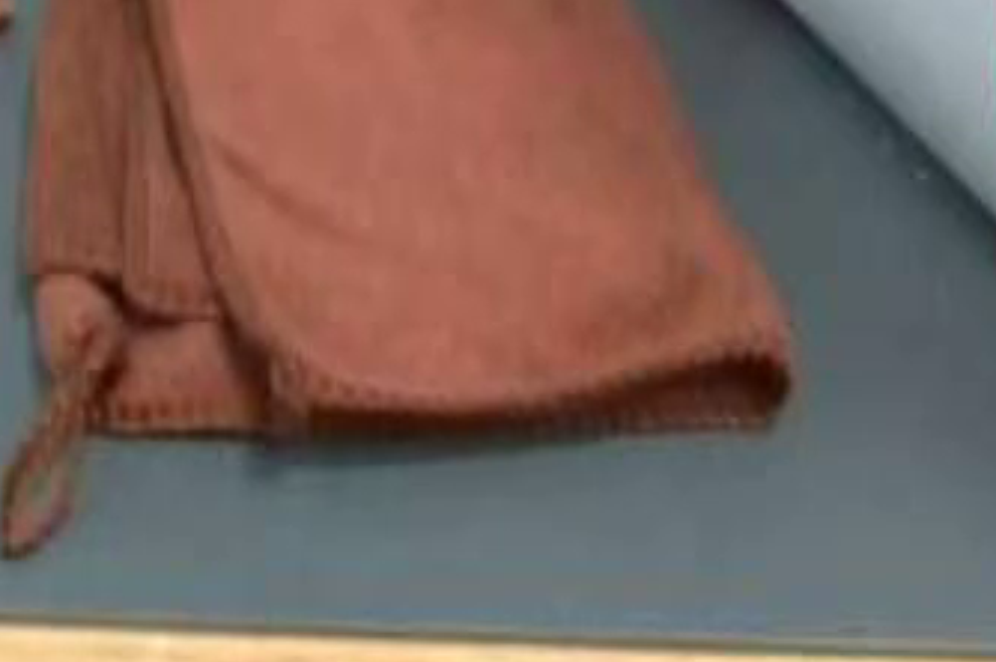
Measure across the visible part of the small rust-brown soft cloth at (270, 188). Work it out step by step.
Physical span ≈ 15.3 cm
Edges: (23, 231), (679, 117)
Span in pixels = √((679 − 23)² + (231 − 117)²) = 666 px
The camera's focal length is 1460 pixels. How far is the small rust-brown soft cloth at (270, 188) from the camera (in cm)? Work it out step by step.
Depth = focal length × physical span ÷ span in pixels = 1460 × 15.3 ÷ 666 = 33.5 cm
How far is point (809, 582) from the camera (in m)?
0.254
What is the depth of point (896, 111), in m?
0.374
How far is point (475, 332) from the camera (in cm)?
28.9
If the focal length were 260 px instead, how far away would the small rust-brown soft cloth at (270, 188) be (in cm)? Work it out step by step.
Depth = focal length × physical span ÷ span in pixels = 260 × 15.3 ÷ 666 = 6.0 cm
